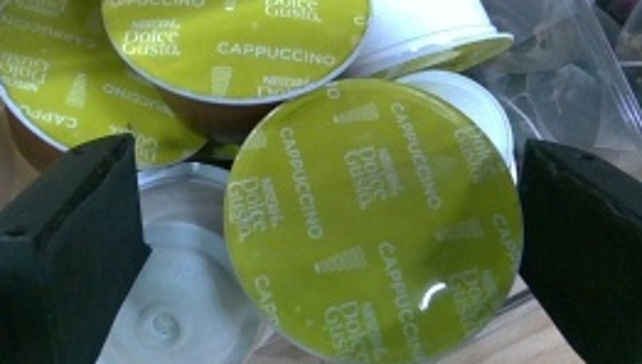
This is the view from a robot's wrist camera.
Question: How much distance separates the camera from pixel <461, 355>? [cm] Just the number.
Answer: 17.2

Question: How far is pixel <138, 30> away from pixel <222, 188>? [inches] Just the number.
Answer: 1.5

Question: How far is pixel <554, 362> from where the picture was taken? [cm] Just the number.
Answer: 17.2

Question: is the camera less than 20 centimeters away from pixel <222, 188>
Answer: Yep.

